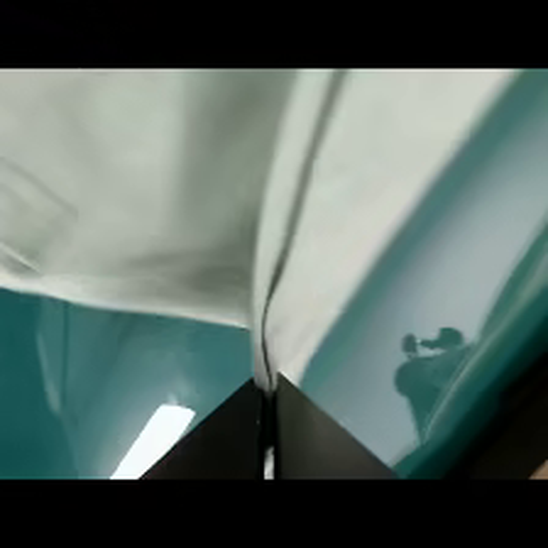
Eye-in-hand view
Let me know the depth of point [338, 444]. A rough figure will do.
Point [338, 444] sits about 12 cm away.
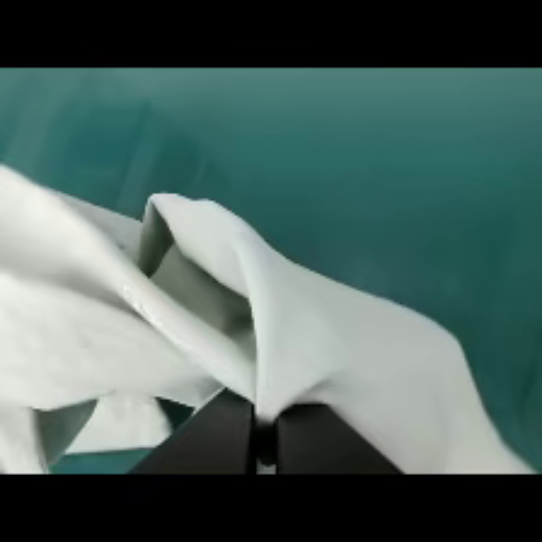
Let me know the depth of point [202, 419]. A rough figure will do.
Point [202, 419] sits about 13 cm away.
